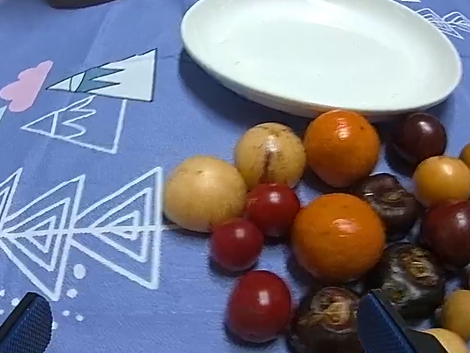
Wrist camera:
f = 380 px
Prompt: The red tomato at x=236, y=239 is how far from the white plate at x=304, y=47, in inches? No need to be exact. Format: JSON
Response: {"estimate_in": 9}

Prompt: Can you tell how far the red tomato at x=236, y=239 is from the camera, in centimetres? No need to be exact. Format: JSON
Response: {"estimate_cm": 18}

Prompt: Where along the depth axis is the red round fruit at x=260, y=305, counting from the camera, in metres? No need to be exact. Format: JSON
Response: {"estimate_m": 0.16}

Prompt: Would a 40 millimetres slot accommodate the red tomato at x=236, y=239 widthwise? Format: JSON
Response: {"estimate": true}

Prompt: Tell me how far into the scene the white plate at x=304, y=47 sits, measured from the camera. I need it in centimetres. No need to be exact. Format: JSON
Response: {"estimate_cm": 34}

